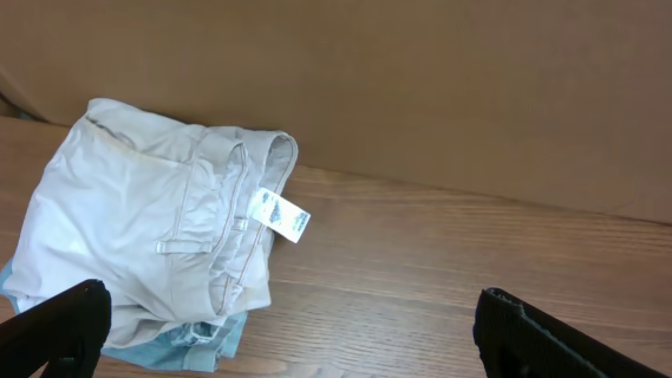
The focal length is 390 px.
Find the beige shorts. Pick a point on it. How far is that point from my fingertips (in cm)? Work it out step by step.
Where the fingertips would meet: pixel (292, 302), depth ≈ 9.5 cm
Beige shorts: pixel (141, 230), depth ≈ 39.7 cm
Forward = object depth - fingertip depth = 39.7 - 9.5 = 30.2 cm
Right of the fingertips ≈ -16.0 cm
Down from the fingertips ≈ 3.3 cm
Total distance = √(forward² + right² + down²) = √(30.2² + (-16.0)² + 3.3²) = 34.3 cm
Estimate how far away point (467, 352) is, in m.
0.458
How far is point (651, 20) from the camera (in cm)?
26.1
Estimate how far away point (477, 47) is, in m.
0.304
